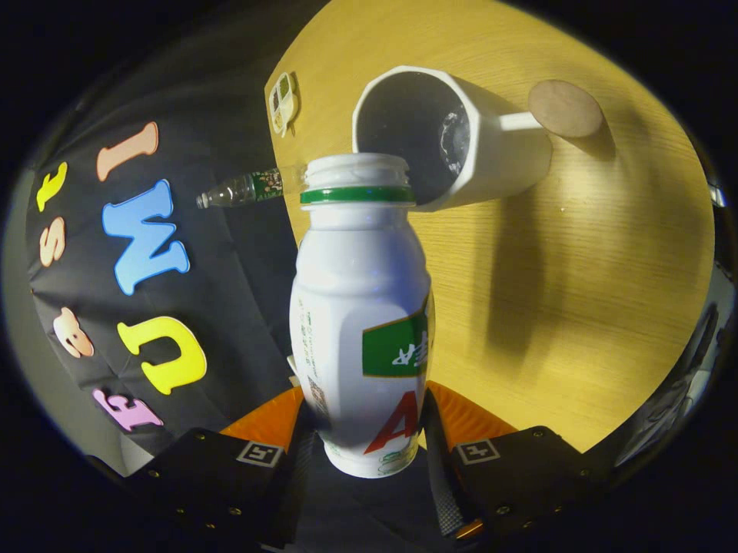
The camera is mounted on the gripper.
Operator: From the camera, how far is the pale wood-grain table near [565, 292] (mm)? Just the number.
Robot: 150
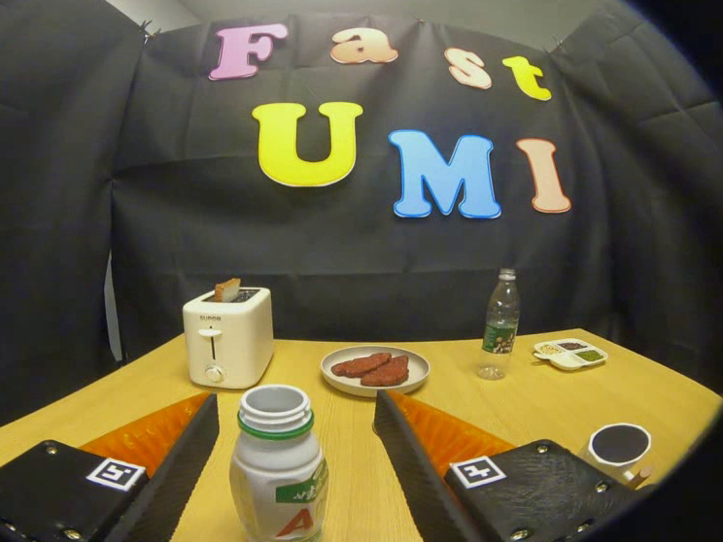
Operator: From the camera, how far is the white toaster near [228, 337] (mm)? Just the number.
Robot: 421
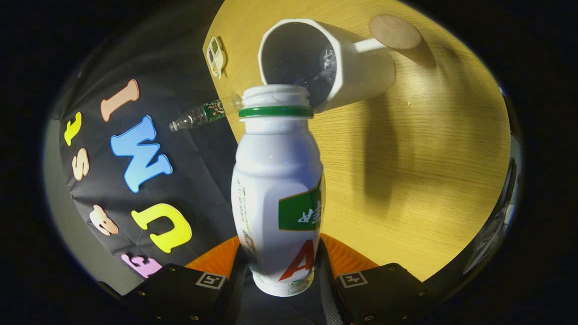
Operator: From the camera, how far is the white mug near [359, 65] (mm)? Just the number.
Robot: 81
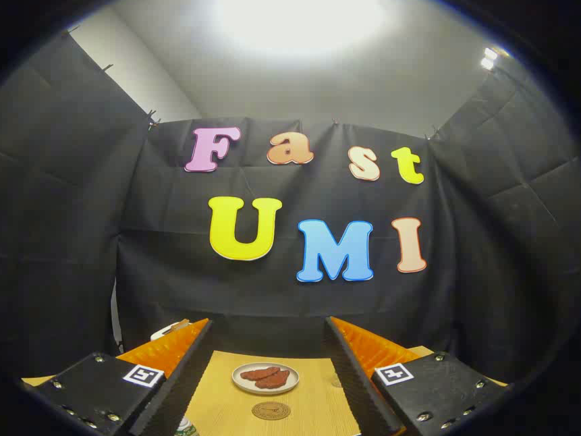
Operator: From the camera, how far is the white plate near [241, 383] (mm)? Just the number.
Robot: 447
